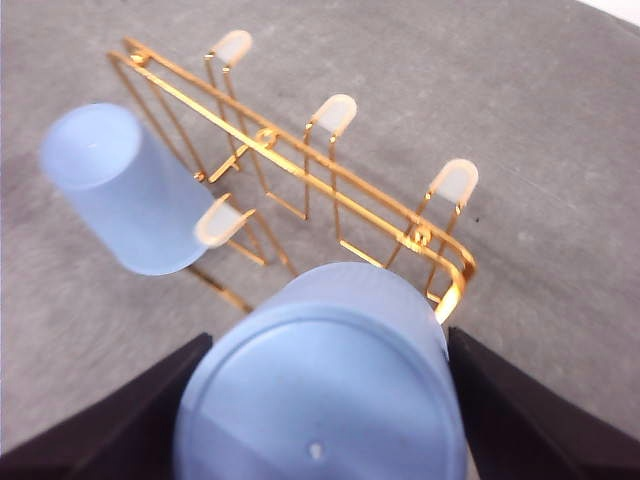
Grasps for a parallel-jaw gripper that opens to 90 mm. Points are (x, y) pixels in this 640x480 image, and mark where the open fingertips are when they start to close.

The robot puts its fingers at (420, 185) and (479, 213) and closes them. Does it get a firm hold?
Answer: Yes

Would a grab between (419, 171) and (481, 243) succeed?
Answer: Yes

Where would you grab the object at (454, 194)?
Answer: [[410, 190], [478, 221]]

